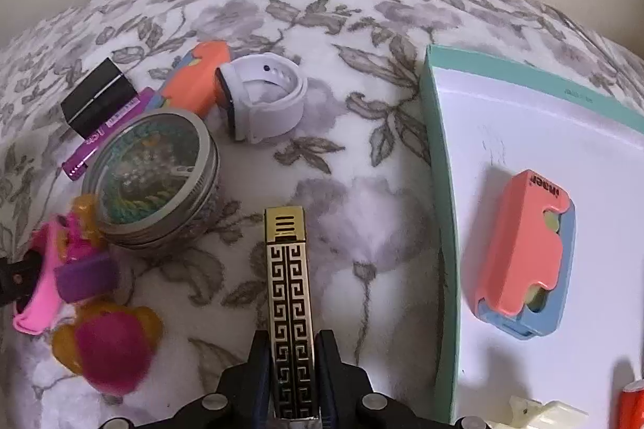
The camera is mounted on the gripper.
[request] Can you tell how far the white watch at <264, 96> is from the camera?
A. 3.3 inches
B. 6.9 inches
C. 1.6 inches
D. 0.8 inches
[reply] B.
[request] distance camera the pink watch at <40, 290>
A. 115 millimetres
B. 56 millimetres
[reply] A.
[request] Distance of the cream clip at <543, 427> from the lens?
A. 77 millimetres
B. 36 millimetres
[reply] A.
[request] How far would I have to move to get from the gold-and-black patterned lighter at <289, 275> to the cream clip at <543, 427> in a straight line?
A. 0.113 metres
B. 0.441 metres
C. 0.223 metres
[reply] A.
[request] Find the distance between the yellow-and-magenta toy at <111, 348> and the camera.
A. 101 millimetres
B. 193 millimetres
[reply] A.
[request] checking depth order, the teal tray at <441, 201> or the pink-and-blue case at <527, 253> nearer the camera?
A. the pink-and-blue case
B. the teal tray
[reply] A.
